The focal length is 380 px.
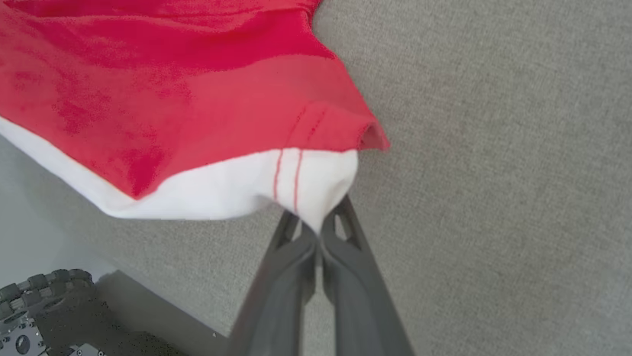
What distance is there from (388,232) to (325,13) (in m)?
0.134

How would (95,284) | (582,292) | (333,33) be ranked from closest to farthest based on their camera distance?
(582,292), (333,33), (95,284)

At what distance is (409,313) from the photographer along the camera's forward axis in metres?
0.203

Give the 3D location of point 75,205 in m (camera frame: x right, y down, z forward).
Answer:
(-0.170, 0.019, 0.271)

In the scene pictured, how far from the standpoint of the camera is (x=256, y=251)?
0.746 ft

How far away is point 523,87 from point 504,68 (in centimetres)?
1.4

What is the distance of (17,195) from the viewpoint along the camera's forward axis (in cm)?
29.2

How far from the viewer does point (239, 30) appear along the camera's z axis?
215 mm

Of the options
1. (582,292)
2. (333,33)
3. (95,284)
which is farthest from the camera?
(95,284)

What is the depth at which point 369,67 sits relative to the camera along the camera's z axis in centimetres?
21.1

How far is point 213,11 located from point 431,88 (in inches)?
5.46

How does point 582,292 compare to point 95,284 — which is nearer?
point 582,292

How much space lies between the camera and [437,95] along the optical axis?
20.2 centimetres

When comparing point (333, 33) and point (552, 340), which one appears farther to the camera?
point (333, 33)

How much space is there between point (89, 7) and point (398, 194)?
0.223 metres

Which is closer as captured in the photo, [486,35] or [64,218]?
[486,35]

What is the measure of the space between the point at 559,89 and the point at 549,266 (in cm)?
9.1

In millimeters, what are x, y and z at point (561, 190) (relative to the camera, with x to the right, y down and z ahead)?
(125, 7, 185)

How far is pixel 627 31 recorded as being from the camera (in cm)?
18.3

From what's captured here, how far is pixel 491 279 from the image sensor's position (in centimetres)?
19.2

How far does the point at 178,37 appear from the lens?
22.1 centimetres

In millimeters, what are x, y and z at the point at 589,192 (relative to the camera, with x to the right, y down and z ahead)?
(138, 7, 182)
